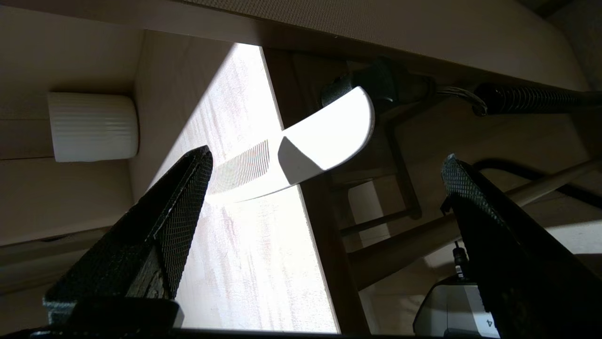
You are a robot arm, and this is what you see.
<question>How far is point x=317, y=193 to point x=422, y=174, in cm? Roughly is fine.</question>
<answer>My estimate is 88 centimetres.</answer>
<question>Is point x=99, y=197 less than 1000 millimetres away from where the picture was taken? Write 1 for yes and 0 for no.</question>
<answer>1</answer>
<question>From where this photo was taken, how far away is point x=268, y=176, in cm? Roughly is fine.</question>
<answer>Point x=268, y=176 sits about 16 centimetres away.</answer>
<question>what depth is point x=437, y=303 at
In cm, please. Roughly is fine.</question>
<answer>64 centimetres from the camera.</answer>
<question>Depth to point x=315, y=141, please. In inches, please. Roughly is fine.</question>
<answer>The camera is 5 inches from point x=315, y=141.</answer>
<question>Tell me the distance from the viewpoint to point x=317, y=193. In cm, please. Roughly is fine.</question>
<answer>Looks like 15 centimetres.</answer>
